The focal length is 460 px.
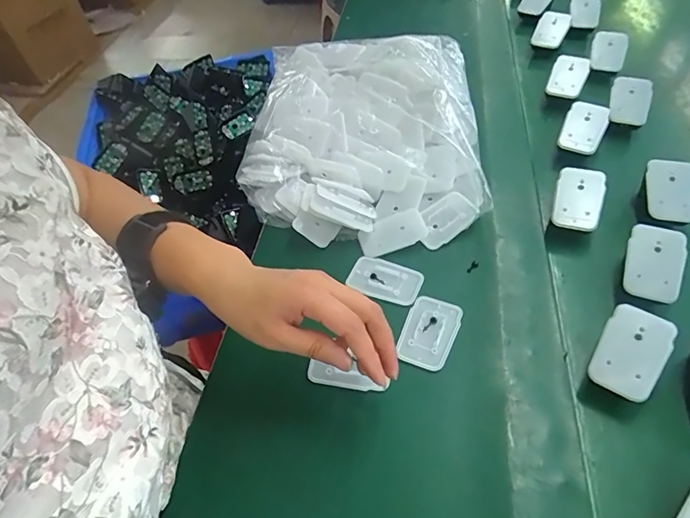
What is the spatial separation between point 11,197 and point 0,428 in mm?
101

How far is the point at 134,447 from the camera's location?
237 mm

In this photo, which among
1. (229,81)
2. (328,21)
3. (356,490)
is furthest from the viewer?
(328,21)

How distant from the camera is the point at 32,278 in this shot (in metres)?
0.20

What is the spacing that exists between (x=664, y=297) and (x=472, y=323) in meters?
0.16

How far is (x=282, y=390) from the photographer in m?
0.38

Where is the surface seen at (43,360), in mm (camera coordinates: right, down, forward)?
(-132, 44, 199)

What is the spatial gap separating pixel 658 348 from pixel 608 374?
40 millimetres

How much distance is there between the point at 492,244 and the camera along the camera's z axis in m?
0.46

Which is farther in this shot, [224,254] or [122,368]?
[224,254]

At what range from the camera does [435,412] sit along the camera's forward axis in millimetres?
359

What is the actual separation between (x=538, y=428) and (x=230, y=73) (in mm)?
814

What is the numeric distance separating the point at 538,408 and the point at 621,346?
79 millimetres

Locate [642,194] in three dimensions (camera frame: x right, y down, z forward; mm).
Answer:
(314, -68, 481)

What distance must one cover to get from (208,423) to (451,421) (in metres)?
0.19

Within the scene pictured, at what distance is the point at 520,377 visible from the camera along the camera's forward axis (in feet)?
1.21

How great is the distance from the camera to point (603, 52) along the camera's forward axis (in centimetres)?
62.3

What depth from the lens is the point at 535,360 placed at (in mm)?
376

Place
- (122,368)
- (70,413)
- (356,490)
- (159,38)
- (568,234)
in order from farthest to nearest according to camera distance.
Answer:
(159,38) → (568,234) → (356,490) → (122,368) → (70,413)

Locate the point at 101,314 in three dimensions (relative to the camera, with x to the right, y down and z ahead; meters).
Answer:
(-0.132, 0.030, 0.247)

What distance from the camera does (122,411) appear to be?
0.753 ft

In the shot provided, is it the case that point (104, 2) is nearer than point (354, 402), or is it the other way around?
point (354, 402)

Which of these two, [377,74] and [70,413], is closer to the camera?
[70,413]
